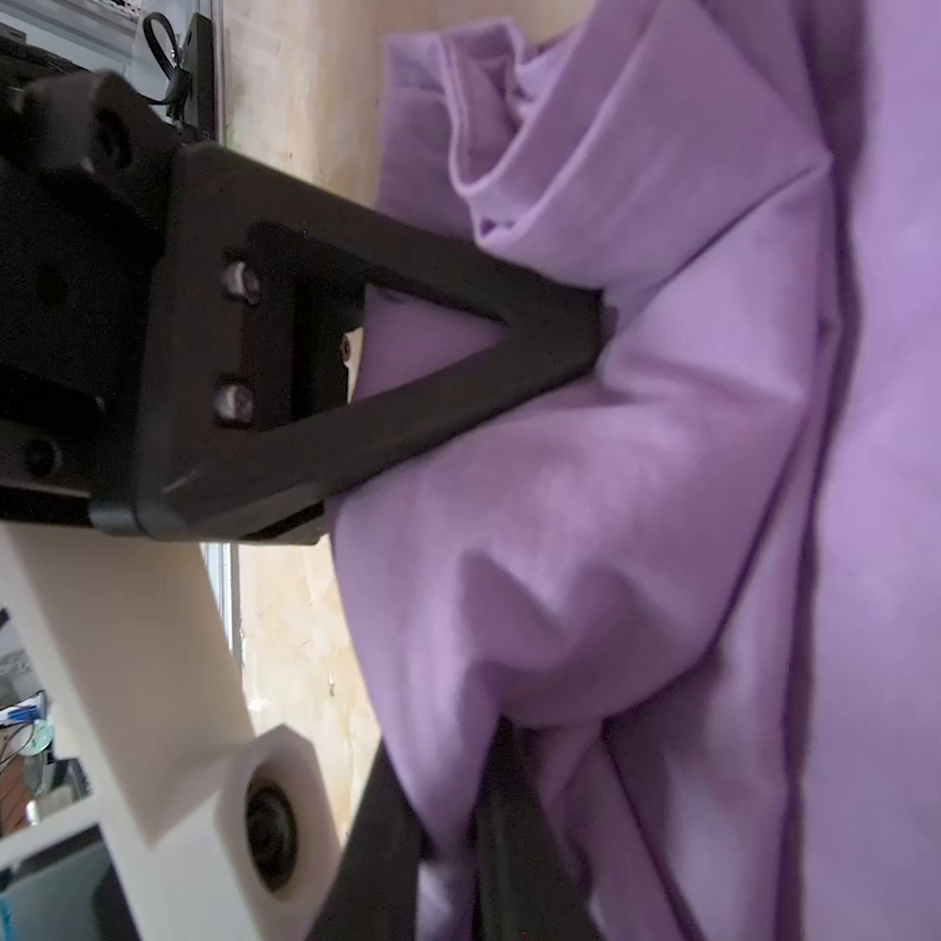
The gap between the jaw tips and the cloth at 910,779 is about 3 in.
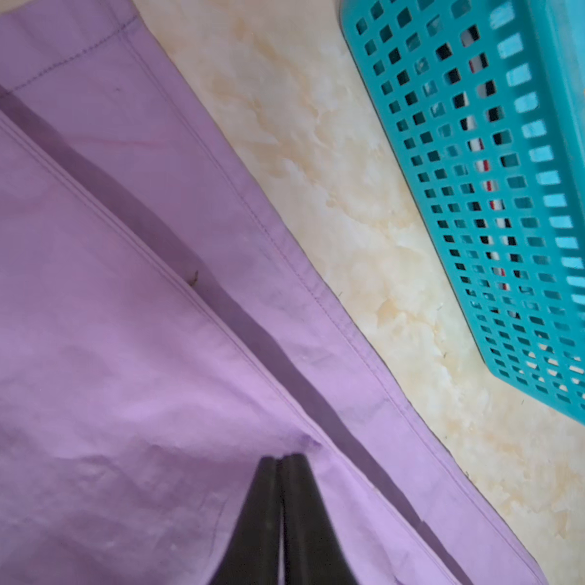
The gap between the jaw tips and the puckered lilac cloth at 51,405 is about 3 in.
